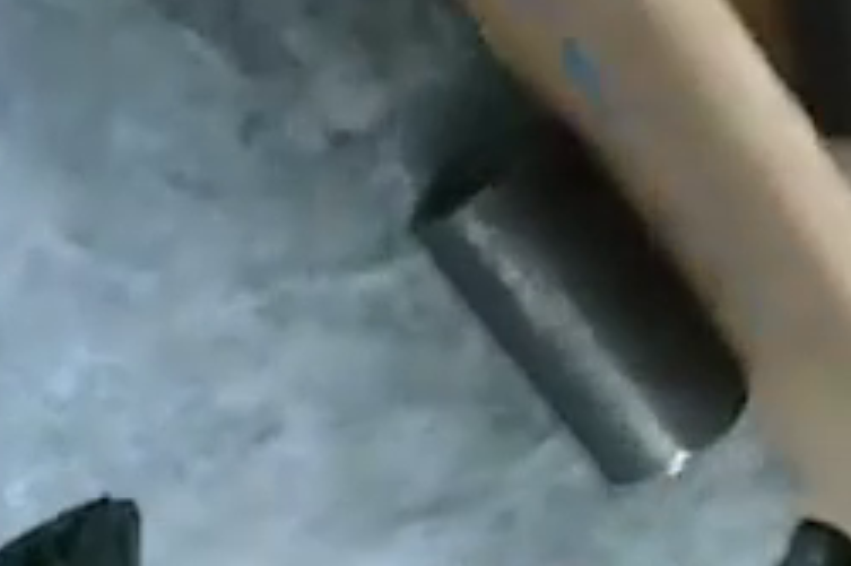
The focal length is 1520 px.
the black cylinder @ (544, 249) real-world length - 1.4 inches
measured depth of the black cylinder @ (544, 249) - 5.7 inches
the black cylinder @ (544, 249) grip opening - 0.7 inches
